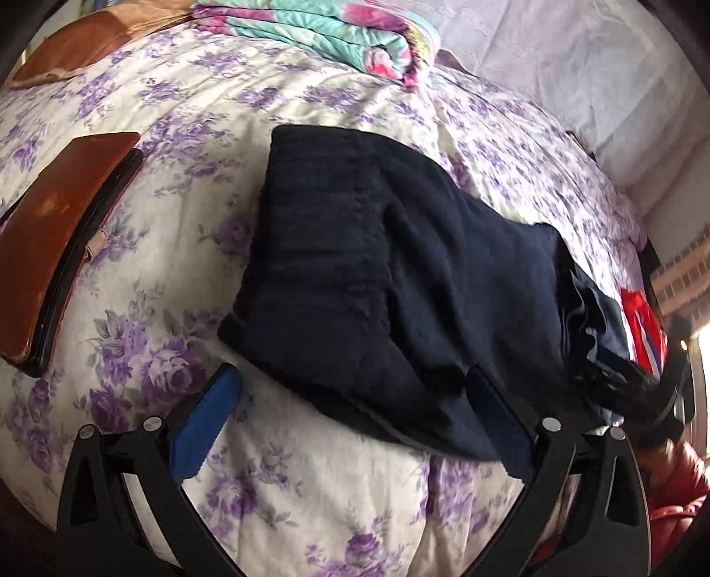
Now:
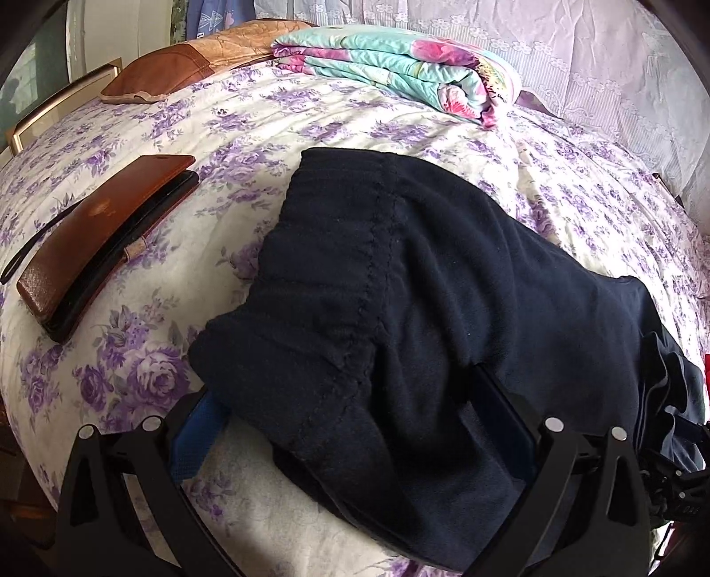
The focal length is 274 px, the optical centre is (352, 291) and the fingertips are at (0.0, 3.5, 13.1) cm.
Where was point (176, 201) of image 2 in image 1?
[126, 183]
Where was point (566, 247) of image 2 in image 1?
[485, 198]
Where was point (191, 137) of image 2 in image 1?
[123, 111]
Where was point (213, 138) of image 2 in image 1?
[148, 110]
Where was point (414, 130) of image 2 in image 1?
[344, 94]
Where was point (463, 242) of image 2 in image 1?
[423, 202]
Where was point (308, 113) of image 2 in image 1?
[240, 79]
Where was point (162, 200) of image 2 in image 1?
[112, 185]
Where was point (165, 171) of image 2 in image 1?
[111, 153]
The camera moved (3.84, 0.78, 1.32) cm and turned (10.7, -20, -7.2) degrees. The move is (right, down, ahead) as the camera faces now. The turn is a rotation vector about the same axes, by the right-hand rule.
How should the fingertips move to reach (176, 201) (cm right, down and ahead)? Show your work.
Same point in image 1: (126, 183)
Lens distortion: too large to triangulate
Depth ≈ 15.0 cm
Right of the camera ≈ -11.9 cm
Down from the camera ≈ -6.1 cm
From the fingertips = (right, down, depth) − fingertips = (-11.9, -6.1, 15.0) − (0.0, 3.5, 13.1) = (-11.9, -9.6, 1.9) cm
If I closed now, would that point be between the fingertips? no
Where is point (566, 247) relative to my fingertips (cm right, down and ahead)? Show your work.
Same point in image 1: (485, 198)
Lens distortion: too large to triangulate
Depth ≈ 19.7 cm
Right of the camera ≈ 20.2 cm
Down from the camera ≈ -4.2 cm
From the fingertips = (right, down, depth) − fingertips = (20.2, -4.2, 19.7) − (0.0, 3.5, 13.1) = (20.2, -7.7, 6.6) cm
If I closed now, would that point be between the fingertips? no
